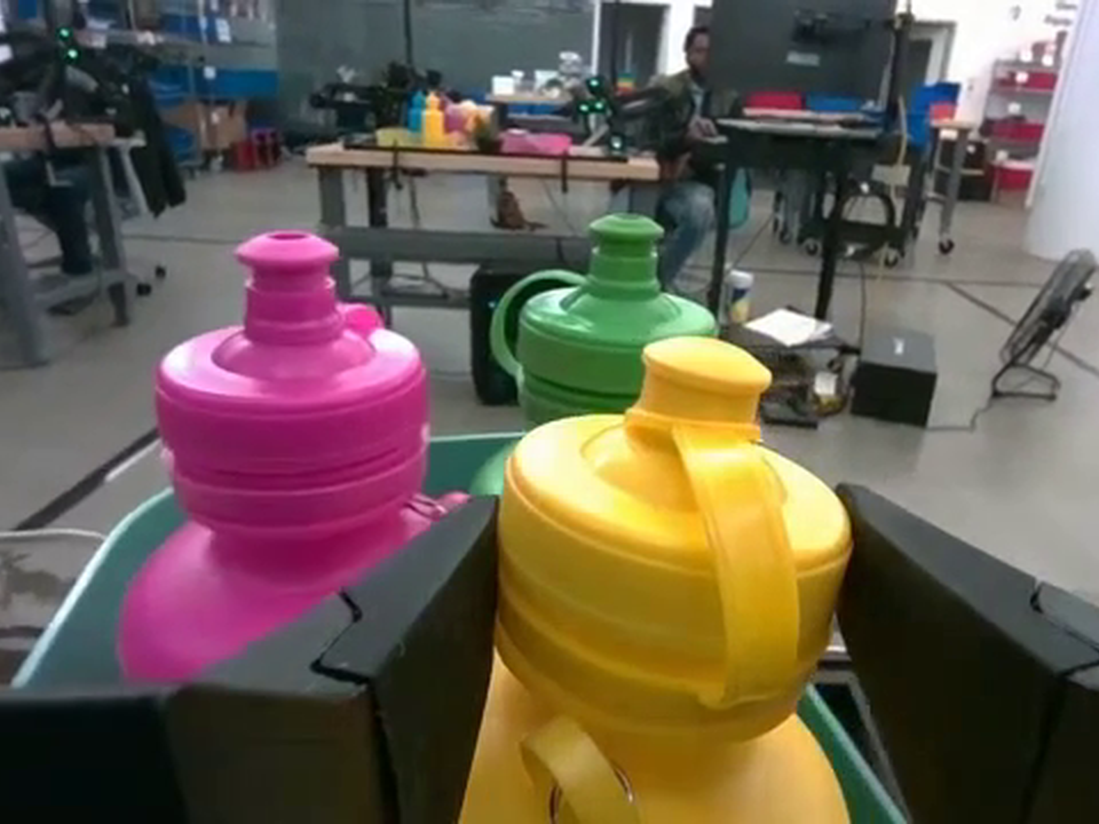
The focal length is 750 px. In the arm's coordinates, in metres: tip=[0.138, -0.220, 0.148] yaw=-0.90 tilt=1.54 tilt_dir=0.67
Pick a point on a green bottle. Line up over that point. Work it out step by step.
Green bottle: pixel (619, 310)
Spot straight below the gripper: (683, 534)
Gap right in the picture: about -0.009 m
Gap up in the picture: about 0.076 m
Picture right, in the arm's axes = (cos(yaw), sin(yaw)) = (cos(-0.90), sin(-0.90)) = (0.622, -0.783)
Picture up, in the arm's axes = (-sin(yaw), cos(yaw)) = (0.783, 0.622)
Move = gap right * picture right + gap up * picture up = -0.009 * (0.622, -0.783) + 0.076 * (0.783, 0.622) = (0.054, 0.054) m
Target = tip + move = (0.138, -0.220) + (0.054, 0.054) = (0.192, -0.166) m
Length of the move = sqrt(0.054^2 + 0.054^2) = 0.076 m
Lined up before the move (within 0.02 m)? 0.076 >= 0.02, so no
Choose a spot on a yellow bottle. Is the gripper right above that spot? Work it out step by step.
Yellow bottle: pixel (671, 575)
Spot straight below the gripper: (683, 534)
Gap right in the picture: about -0.004 m
Gap up in the picture: about -0.026 m
Picture right, in the arm's axes = (cos(yaw), sin(yaw)) = (cos(-0.90), sin(-0.90)) = (0.622, -0.783)
Picture up, in the arm's axes = (-sin(yaw), cos(yaw)) = (0.783, 0.622)
Move = gap right * picture right + gap up * picture up = -0.004 * (0.622, -0.783) + (-0.026) * (0.783, 0.622) = (-0.023, -0.013) m
Target = tip + move = (0.138, -0.220) + (-0.023, -0.013) = (0.115, -0.233) m
Length of the move = sqrt((-0.023)^2 + (-0.013)^2) = 0.026 m
Lined up (within 0.02 m)? 0.026 >= 0.02, so no
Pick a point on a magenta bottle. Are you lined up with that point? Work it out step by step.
Magenta bottle: pixel (296, 490)
Spot straight below the gripper: (683, 534)
Gap right in the picture: about -0.067 m
Gap up in the picture: about 0.022 m
Picture right, in the arm's axes = (cos(yaw), sin(yaw)) = (cos(-0.90), sin(-0.90)) = (0.622, -0.783)
Picture up, in the arm's axes = (-sin(yaw), cos(yaw)) = (0.783, 0.622)
Move = gap right * picture right + gap up * picture up = -0.067 * (0.622, -0.783) + 0.022 * (0.783, 0.622) = (-0.024, 0.066) m
Target = tip + move = (0.138, -0.220) + (-0.024, 0.066) = (0.114, -0.154) m
Length of the move = sqrt((-0.024)^2 + 0.066^2) = 0.070 m
Lined up (within 0.02 m)? 0.070 >= 0.02, so no
